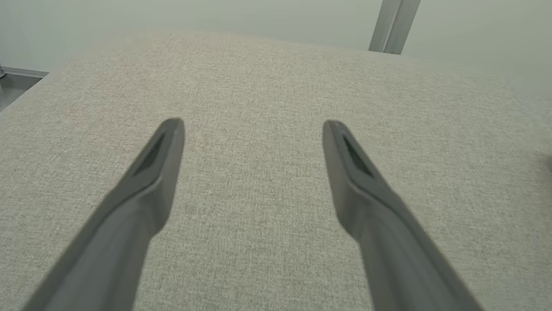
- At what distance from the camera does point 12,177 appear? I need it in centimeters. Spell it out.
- twenty-four centimetres
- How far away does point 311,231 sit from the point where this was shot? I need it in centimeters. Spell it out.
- twenty-four centimetres
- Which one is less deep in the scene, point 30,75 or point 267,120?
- point 267,120
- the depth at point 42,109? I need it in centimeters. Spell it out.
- thirty centimetres
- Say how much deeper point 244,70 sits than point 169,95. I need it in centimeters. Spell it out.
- five centimetres
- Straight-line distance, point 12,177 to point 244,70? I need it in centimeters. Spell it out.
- twenty-four centimetres
